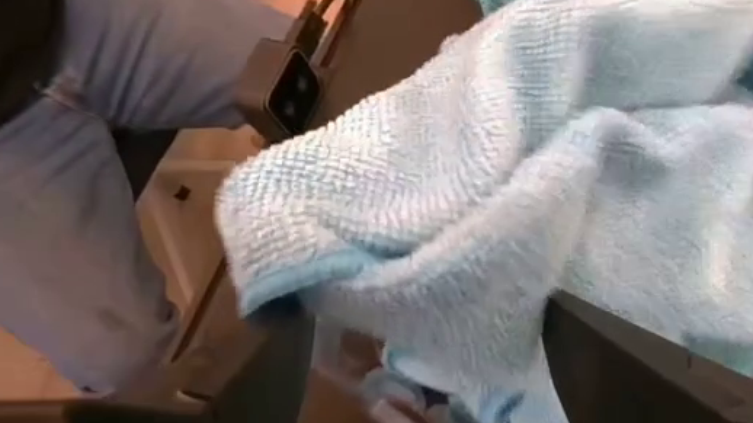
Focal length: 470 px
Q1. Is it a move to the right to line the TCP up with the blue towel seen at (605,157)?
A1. Yes

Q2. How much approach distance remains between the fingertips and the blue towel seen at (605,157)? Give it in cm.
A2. 0.9 centimeters

